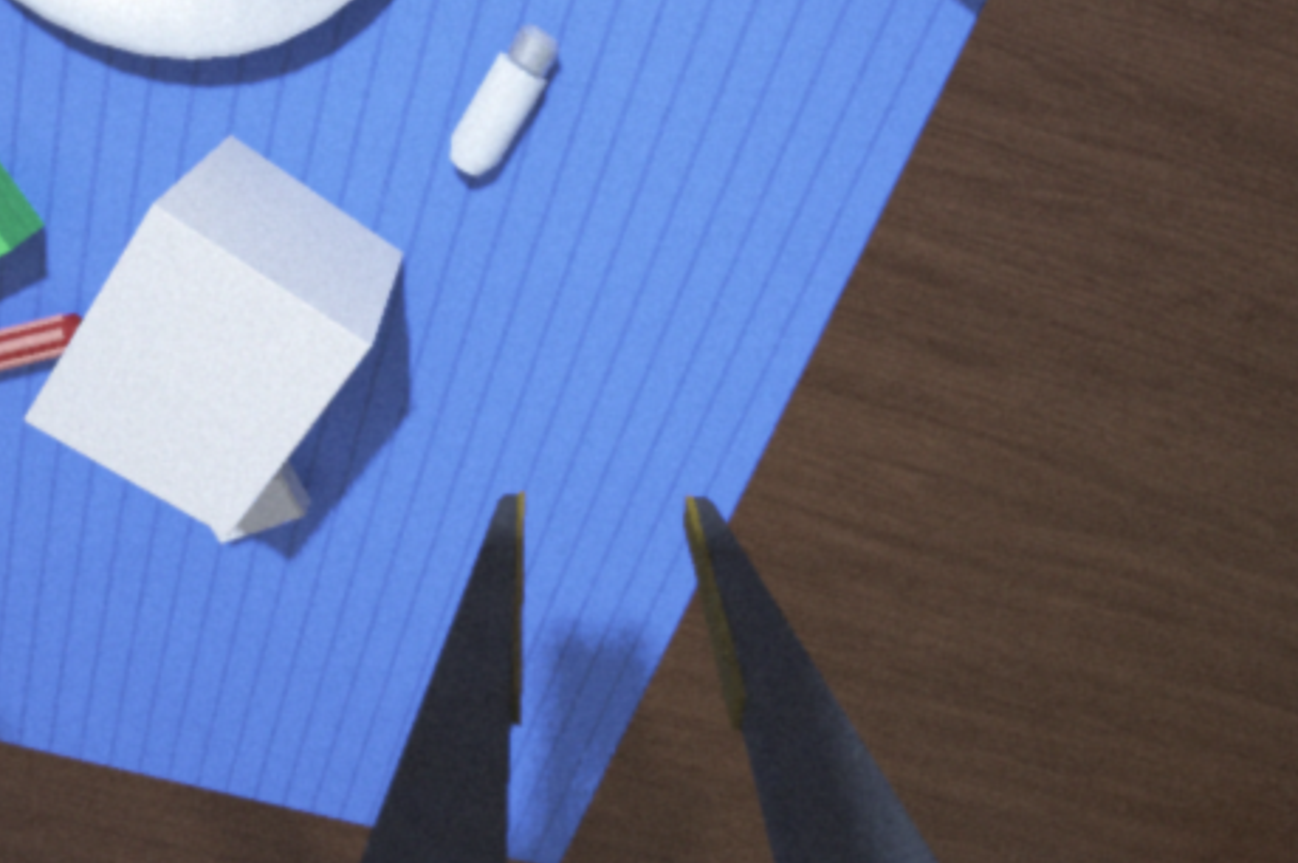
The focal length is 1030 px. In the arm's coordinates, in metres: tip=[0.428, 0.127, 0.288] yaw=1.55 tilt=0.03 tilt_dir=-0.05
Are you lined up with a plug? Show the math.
Plug: at (503, 100)
Spot straight below the gripper: (560, 84)
Gap right in the picture ≈ -0.020 m
Gap up in the picture ≈ -0.002 m
Picture right, in the arm's axes = (cos(yaw), sin(yaw)) = (cos(1.55), sin(1.55)) = (0.021, 1.000)
Picture up, in the arm's axes = (-sin(yaw), cos(yaw)) = (-1.000, 0.021)
Move = gap right × picture right + gap up × picture up = -0.020 × (0.021, 1.000) + (-0.002) × (-1.000, 0.021) = (0.002, -0.020) m
New position = tip + move = (0.428, 0.127) + (0.002, -0.020) = (0.430, 0.107) m
Distance to move = √(0.002² + (-0.020)²) = 0.02010 m
Lined up (within 0.02 m)? 0.02010 ≥ 0.02, so no
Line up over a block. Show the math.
Block: at (272, 506)
Spot straight below the gripper: (560, 84)
Gap right in the picture ≈ -0.119 m
Gap up in the picture ≈ -0.177 m
Picture right, in the arm's axes = (cos(yaw), sin(yaw)) = (cos(1.55), sin(1.55)) = (0.021, 1.000)
Picture up, in the arm's axes = (-sin(yaw), cos(yaw)) = (-1.000, 0.021)
Move = gap right × picture right + gap up × picture up = -0.119 × (0.021, 1.000) + (-0.177) × (-1.000, 0.021) = (0.175, -0.123) m
New position = tip + move = (0.428, 0.127) + (0.175, -0.123) = (0.603, 0.004) m
Distance to move = √(0.175² + (-0.123)²) = 0.214 m
Lined up to begin with (within 0.02 m)? 0.214 ≥ 0.02, so no
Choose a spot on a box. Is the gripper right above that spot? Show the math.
Box: at (218, 337)
Spot straight below the gripper: (560, 84)
Gap right in the picture ≈ -0.109 m
Gap up in the picture ≈ -0.063 m
Picture right, in the arm's axes = (cos(yaw), sin(yaw)) = (cos(1.55), sin(1.55)) = (0.021, 1.000)
Picture up, in the arm's axes = (-sin(yaw), cos(yaw)) = (-1.000, 0.021)
Move = gap right × picture right + gap up × picture up = -0.109 × (0.021, 1.000) + (-0.063) × (-1.000, 0.021) = (0.061, -0.110) m
New position = tip + move = (0.428, 0.127) + (0.061, -0.110) = (0.489, 0.017) m
Distance to move = √(0.061² + (-0.110)²) = 0.126 m
Lined up (within 0.02 m)? 0.126 ≥ 0.02, so no
